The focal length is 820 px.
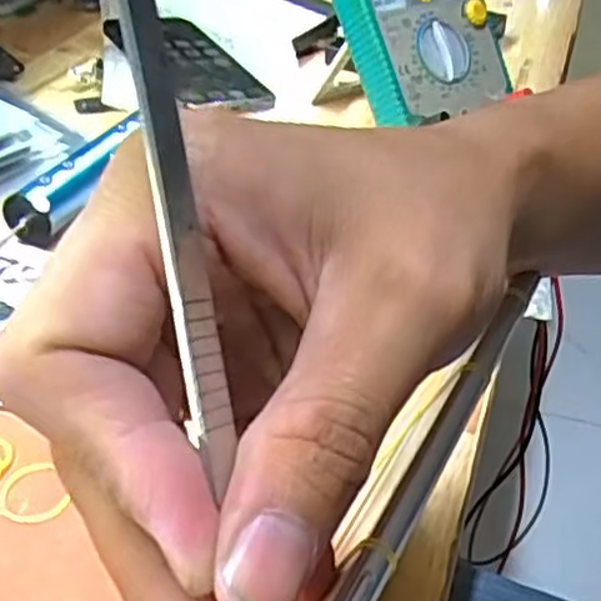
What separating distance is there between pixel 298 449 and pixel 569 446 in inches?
51.78

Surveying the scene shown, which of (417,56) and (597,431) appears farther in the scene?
(597,431)

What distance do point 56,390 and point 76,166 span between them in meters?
0.38

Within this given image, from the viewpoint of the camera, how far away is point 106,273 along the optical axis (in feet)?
0.44

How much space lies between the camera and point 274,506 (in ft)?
0.43

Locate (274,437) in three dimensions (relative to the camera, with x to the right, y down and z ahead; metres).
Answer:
(-0.004, 0.023, 0.135)

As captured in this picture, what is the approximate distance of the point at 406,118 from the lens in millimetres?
532

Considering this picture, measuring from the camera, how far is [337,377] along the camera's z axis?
0.14 m

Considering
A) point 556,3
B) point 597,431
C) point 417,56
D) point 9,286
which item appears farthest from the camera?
point 597,431

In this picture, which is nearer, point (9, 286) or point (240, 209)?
point (240, 209)

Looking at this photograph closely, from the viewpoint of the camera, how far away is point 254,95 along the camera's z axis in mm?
623

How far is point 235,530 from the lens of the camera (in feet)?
0.42

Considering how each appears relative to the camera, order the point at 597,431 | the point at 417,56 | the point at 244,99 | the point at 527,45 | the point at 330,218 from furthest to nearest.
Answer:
the point at 597,431 → the point at 527,45 → the point at 244,99 → the point at 417,56 → the point at 330,218

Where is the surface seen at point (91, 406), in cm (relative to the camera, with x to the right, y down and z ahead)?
(-3.2, 1.6, 12.8)

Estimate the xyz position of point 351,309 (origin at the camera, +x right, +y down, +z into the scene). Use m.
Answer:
(0.009, 0.002, 0.145)

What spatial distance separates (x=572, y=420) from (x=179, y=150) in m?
1.33

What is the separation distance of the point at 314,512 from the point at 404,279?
0.140ft

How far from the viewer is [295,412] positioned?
0.449 feet

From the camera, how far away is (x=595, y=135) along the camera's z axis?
223 millimetres

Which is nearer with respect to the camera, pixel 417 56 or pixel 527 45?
pixel 417 56

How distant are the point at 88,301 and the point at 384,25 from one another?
44.6cm

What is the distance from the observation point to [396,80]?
0.53 meters
